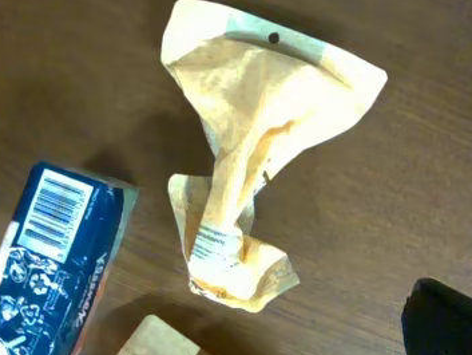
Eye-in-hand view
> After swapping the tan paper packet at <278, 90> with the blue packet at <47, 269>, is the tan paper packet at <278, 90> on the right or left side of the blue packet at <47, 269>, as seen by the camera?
left
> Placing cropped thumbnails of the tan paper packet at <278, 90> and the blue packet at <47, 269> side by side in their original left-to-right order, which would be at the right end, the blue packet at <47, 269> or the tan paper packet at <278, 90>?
the tan paper packet
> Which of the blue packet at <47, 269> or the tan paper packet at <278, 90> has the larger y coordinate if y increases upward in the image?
the tan paper packet
